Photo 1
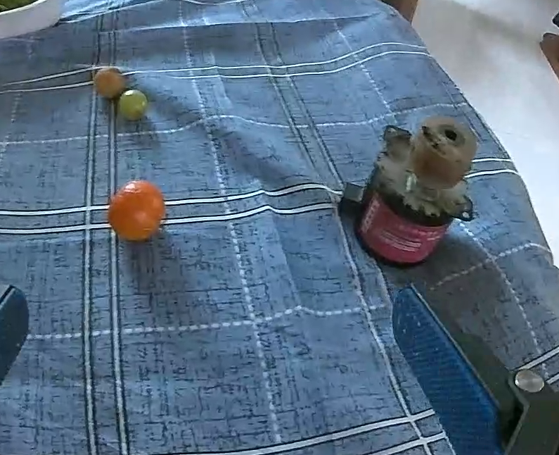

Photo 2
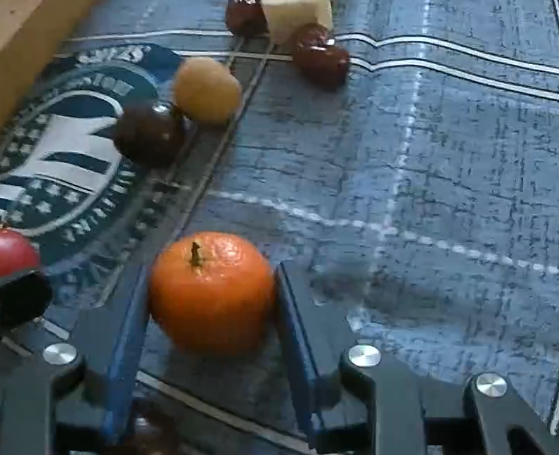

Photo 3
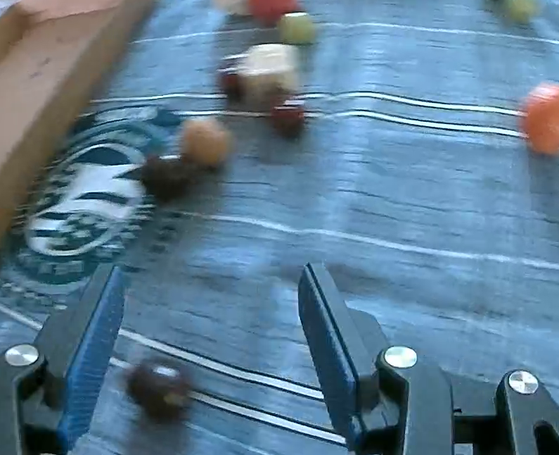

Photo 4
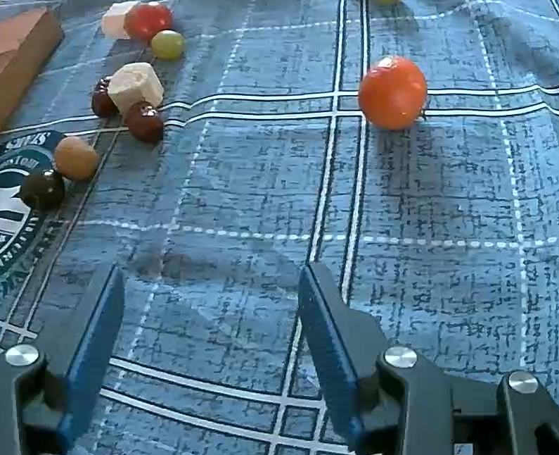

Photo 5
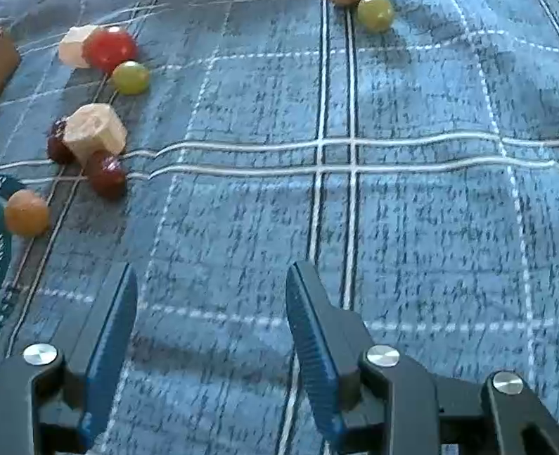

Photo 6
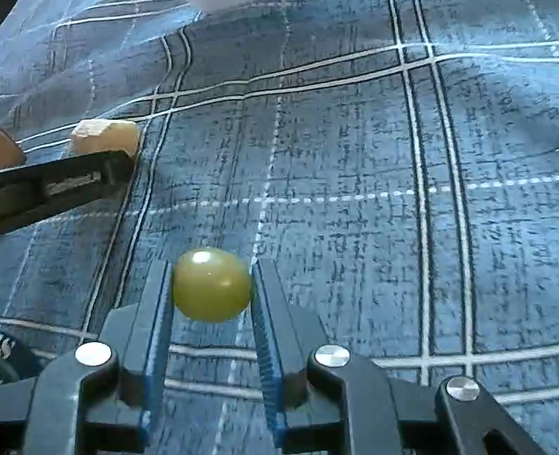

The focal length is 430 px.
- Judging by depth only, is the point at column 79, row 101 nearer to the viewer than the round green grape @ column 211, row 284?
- No.
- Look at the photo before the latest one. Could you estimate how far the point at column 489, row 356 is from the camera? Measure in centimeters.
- 13.7cm.
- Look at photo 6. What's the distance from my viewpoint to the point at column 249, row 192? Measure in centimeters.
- 19.7cm.
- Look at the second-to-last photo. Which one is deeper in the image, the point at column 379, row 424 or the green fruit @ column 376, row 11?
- The green fruit @ column 376, row 11.
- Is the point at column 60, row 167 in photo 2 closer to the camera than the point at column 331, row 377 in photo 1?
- Yes.
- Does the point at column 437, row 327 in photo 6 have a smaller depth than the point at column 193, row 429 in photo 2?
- No.
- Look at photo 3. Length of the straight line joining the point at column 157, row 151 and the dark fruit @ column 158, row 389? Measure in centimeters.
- 14.3cm.
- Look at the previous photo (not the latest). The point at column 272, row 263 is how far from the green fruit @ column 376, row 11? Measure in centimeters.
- 15.5cm.
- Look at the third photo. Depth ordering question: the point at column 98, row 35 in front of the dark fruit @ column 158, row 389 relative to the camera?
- No.
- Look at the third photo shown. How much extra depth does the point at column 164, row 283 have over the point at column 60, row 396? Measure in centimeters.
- 13.5cm.
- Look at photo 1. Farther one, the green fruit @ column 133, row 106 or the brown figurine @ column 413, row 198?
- The green fruit.
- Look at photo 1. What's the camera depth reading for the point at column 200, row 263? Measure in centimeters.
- 23.8cm.
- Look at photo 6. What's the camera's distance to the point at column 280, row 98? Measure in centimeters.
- 22.1cm.
